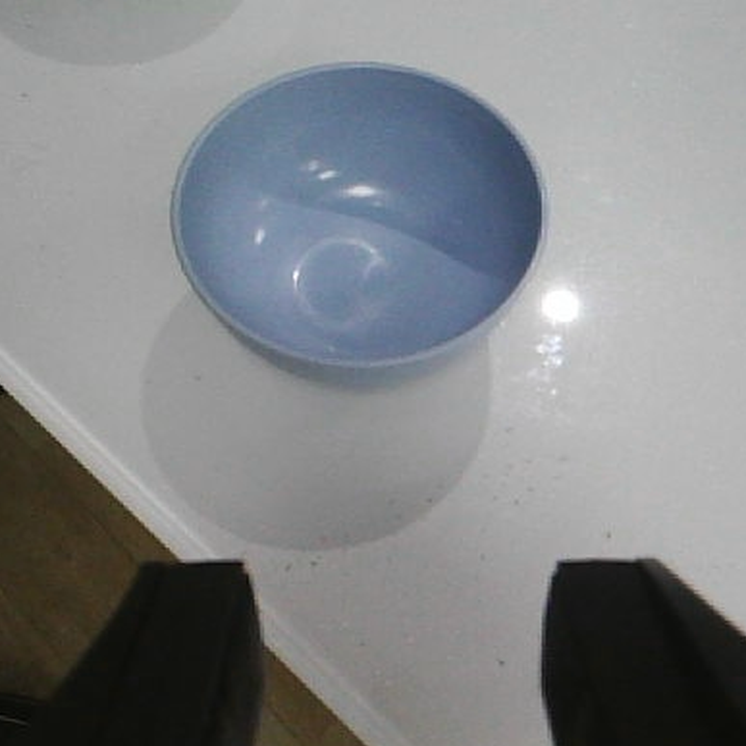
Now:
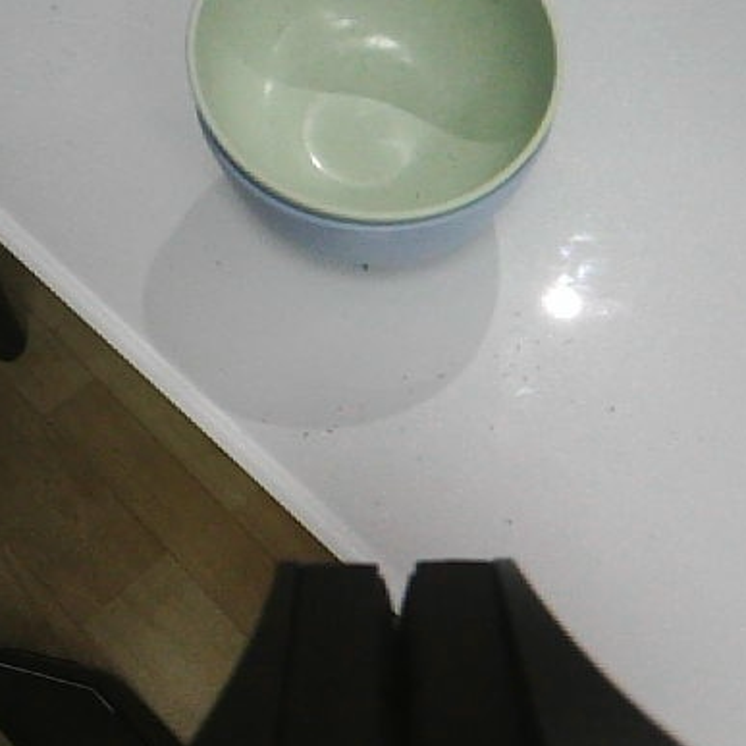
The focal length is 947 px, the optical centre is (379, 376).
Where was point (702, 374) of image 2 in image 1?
[703, 496]
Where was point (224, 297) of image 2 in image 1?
[205, 416]
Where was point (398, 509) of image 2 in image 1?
[386, 651]
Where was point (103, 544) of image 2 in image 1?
[95, 583]
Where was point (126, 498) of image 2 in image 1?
[118, 535]
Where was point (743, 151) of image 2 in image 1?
[742, 247]
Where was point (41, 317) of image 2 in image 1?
hidden
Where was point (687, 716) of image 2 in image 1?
out of view
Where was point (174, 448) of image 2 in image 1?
hidden
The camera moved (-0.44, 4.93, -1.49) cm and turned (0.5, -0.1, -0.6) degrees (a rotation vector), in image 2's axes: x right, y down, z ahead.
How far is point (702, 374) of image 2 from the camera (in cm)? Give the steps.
In image 1: (703, 496)
Lens distortion: small
With the camera's turn undone = (703, 496) rotated by (-0.5, 0.1, 0.6) degrees = (704, 508)
Disparity in y = 508 - 374 = 134 px
Pixels from centre = 508 - 376 = 132 px
Depth = (focal length × move down - pixels from centre × move ahead) / disparity = (947 × 4.93 - 132 × (-1.49)) / 134 = (4668.71 - (-196.68)) / 134 = 4865.39 / 134 = 36.3 cm
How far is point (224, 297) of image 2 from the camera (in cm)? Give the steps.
In image 1: (205, 416)
Lens distortion: small
With the camera's turn undone = (205, 416) rotated by (-0.5, 0.1, 0.6) degrees = (206, 422)
Disparity in y = 422 - 297 = 125 px
Pixels from centre = 422 - 376 = 46 px
Depth = (focal length × move down - pixels from centre × move ahead) / disparity = (947 × 4.93 - 46 × (-1.49)) / 125 = (4668.71 - (-68.54)) / 125 = 4737.25 / 125 = 37.9 cm
